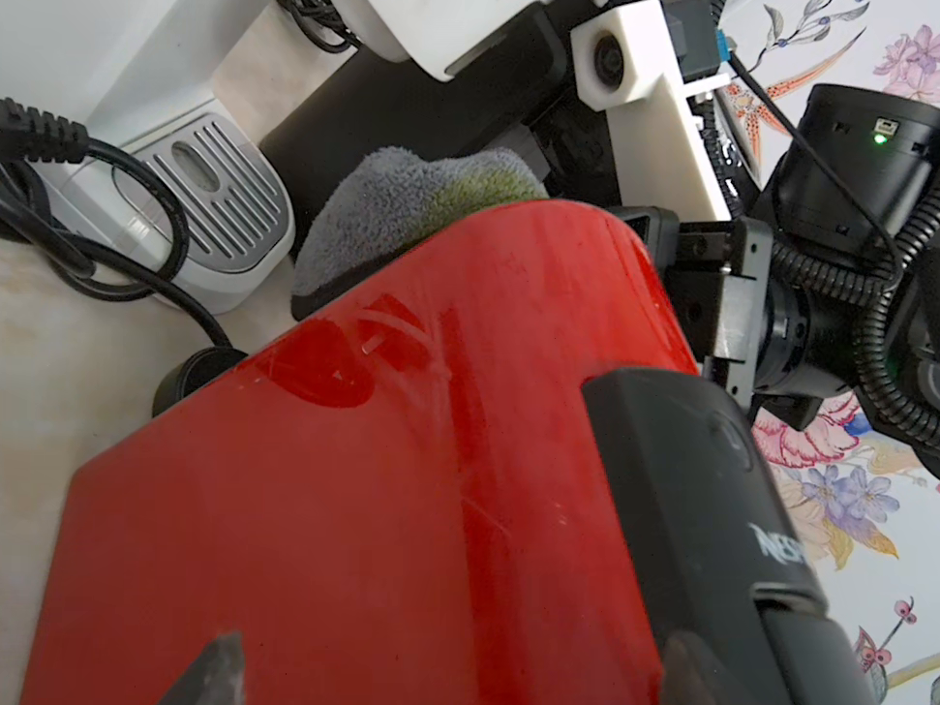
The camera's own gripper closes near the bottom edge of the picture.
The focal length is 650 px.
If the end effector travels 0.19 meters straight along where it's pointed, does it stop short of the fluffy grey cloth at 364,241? No.
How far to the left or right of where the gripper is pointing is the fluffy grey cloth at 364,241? Left 28 millimeters.
